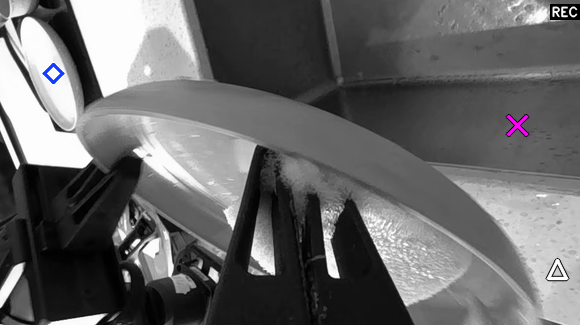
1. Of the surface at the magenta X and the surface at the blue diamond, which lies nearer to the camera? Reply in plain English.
Comparing the surface at the magenta X and the surface at the blue diamond, the smaller distance from the camera belongs to the surface at the magenta X.
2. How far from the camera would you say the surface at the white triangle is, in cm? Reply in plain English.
Looking through the camera, the surface at the white triangle is about 28.1 centimeters away.
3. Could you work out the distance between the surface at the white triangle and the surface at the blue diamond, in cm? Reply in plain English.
Measured in 3D, the distance from the surface at the white triangle to the surface at the blue diamond is 76.9 centimeters.
